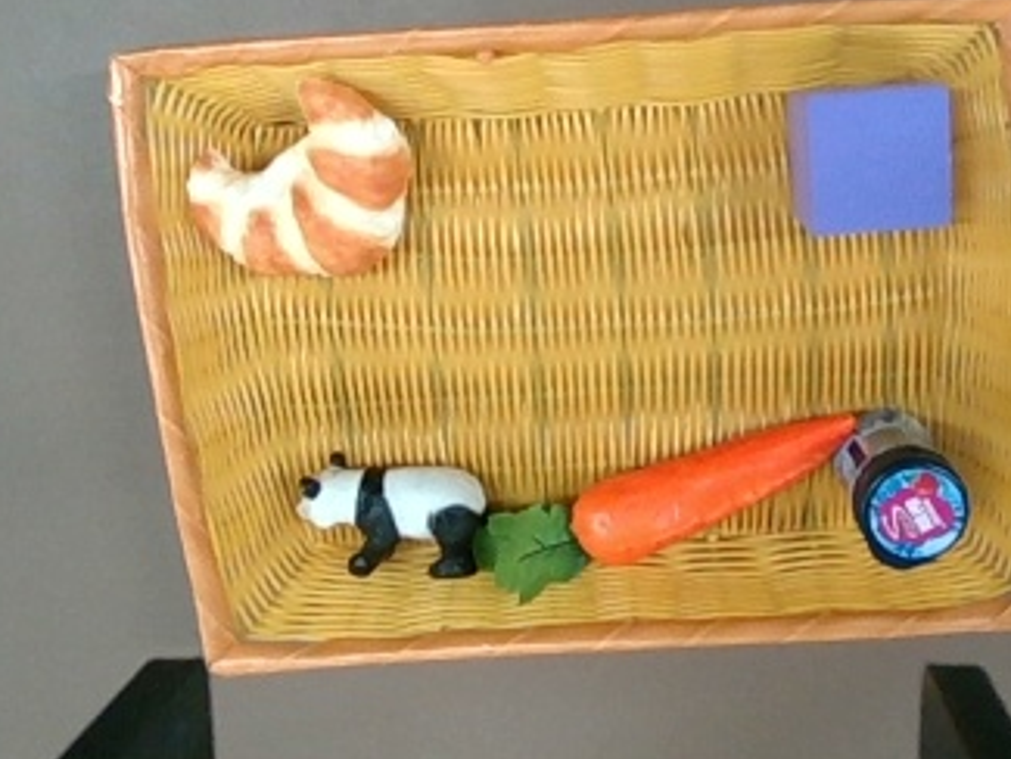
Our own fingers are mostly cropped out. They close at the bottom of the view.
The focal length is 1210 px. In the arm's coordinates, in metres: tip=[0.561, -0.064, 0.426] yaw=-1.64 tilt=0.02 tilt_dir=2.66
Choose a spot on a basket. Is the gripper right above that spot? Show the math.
Basket: pixel (608, 297)
Going straight down, the gripper lands at: (630, 311)
Error right in the picture ≈ -0.011 m
Error up in the picture ≈ 0.007 m
Picture right, in the arm's axes = (cos(yaw), sin(yaw)) = (cos(-1.64), sin(-1.64)) = (-0.069, -0.998)
Picture up, in the arm's axes = (-sin(yaw), cos(yaw)) = (0.998, -0.069)
Move = error right × picture right + error up × picture up = -0.011 × (-0.069, -0.998) + 0.007 × (0.998, -0.069) = (0.008, 0.010) m
New position = tip + move = (0.561, -0.064) + (0.008, 0.010) = (0.569, -0.054) m
Length of the move = √(0.008² + 0.010²) = 0.013 m
Lined up (within 0.02 m)? 0.013 < 0.02, so yes
